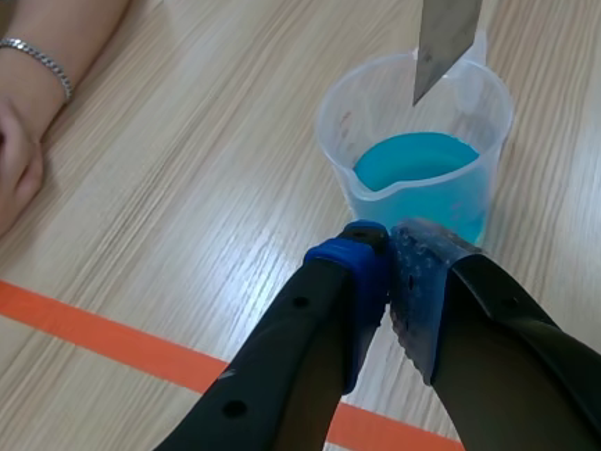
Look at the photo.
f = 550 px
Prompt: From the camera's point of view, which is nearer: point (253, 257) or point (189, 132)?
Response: point (253, 257)

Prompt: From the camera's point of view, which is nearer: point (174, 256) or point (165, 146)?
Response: point (174, 256)

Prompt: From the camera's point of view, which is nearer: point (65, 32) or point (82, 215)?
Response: point (82, 215)

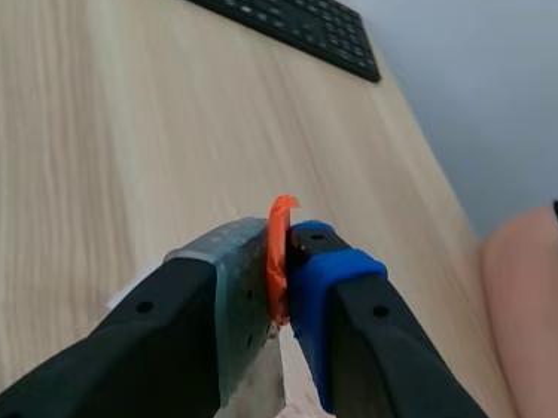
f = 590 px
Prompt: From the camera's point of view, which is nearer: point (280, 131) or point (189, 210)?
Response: point (189, 210)

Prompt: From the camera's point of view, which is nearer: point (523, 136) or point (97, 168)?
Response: point (97, 168)

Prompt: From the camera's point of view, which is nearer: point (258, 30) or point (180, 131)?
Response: point (180, 131)

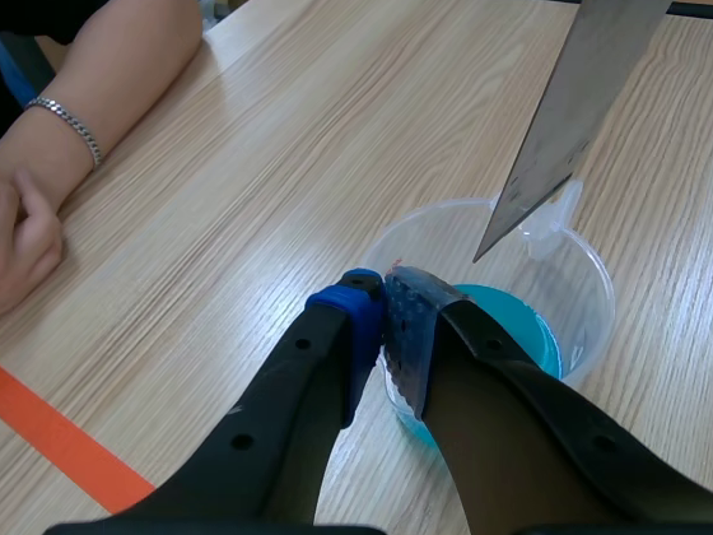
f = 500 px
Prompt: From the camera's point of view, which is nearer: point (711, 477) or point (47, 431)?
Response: point (711, 477)

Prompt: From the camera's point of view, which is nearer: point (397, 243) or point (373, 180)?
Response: point (397, 243)

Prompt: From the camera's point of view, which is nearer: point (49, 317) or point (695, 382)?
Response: point (695, 382)

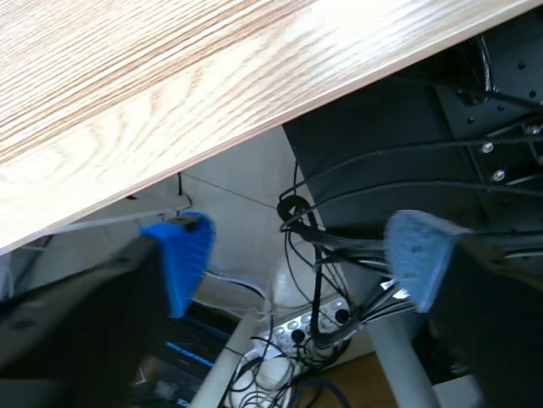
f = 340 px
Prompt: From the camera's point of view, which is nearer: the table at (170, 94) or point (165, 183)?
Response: table at (170, 94)

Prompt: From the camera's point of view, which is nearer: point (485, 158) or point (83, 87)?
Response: point (83, 87)

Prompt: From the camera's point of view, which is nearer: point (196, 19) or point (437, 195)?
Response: point (196, 19)

